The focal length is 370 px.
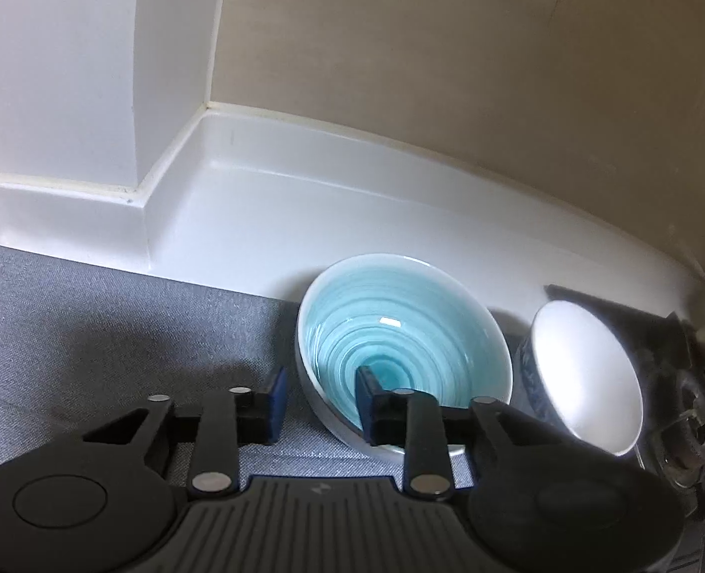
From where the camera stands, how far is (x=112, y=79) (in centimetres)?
14.0

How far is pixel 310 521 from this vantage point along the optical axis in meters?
0.050

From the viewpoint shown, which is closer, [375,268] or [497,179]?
[375,268]

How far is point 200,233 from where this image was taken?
0.863 ft

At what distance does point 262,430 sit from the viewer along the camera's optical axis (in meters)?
0.095

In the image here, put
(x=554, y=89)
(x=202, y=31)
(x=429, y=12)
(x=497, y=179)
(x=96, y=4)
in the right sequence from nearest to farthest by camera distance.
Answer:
(x=96, y=4)
(x=202, y=31)
(x=429, y=12)
(x=554, y=89)
(x=497, y=179)

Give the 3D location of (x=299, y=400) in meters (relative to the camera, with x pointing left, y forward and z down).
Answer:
(0.028, 0.194, 0.062)

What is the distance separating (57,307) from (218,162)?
206 millimetres

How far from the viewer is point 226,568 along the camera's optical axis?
39 mm

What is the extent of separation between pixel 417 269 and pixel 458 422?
4.93 inches

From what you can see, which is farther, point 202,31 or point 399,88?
point 399,88

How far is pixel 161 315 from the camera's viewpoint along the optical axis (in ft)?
0.644

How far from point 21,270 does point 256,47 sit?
251mm

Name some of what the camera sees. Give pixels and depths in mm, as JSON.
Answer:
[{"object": "grey mat", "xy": [84, 330], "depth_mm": 170}, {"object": "turquoise bowl", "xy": [403, 345], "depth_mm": 212}, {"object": "blue-patterned white bowl", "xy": [584, 379], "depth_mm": 241}]

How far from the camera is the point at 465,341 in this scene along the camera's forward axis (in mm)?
206

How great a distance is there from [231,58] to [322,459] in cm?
31.2

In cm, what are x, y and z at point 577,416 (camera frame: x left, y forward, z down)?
(-17.3, 23.4, 9.9)

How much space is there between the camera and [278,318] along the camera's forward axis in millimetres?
225
